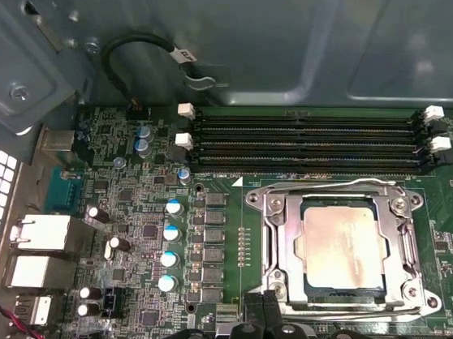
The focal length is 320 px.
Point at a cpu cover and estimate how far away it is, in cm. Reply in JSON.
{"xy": [344, 256], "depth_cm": 16.8}
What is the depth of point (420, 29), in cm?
15.1
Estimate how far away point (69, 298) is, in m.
0.169
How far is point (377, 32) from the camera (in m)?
0.153
